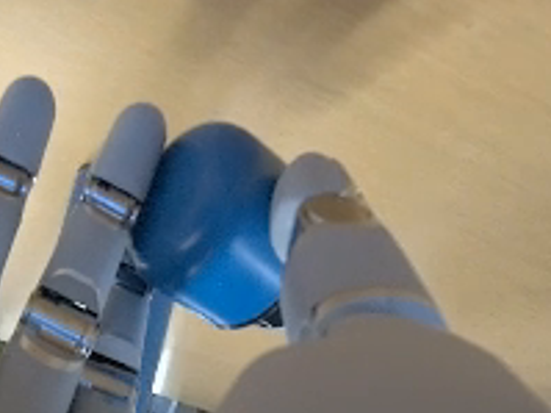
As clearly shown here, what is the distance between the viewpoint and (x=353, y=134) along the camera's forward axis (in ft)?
0.779

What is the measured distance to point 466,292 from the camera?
0.364 m

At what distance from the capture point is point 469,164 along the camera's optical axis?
0.243 m

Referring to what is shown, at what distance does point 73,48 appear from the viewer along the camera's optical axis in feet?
0.711

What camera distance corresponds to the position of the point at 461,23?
18.1cm

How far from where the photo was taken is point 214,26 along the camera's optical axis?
0.196 metres

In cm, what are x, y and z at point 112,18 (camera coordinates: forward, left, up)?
(19.9, 5.2, 5.5)

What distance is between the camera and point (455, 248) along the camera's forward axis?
31.2cm

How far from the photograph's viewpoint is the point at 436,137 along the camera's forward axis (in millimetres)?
230

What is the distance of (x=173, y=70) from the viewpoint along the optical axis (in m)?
0.219
